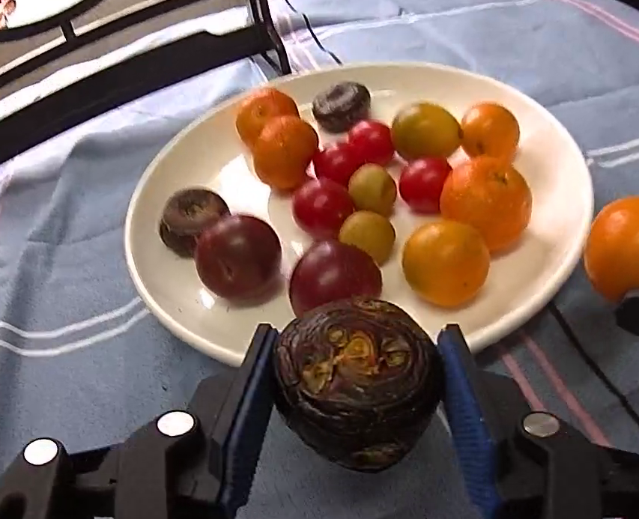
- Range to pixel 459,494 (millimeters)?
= 153
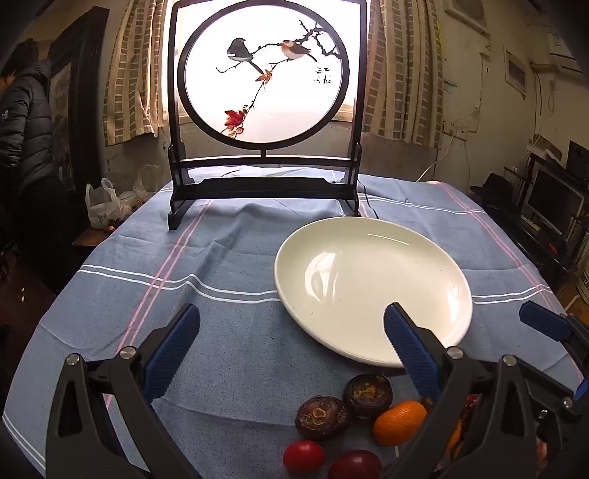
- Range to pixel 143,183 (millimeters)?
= 1046
